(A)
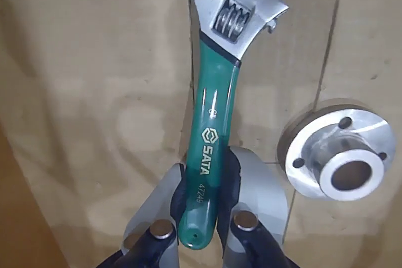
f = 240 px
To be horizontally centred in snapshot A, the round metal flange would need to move left.
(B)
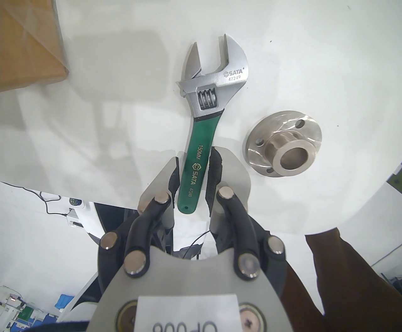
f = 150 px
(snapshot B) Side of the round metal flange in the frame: right.
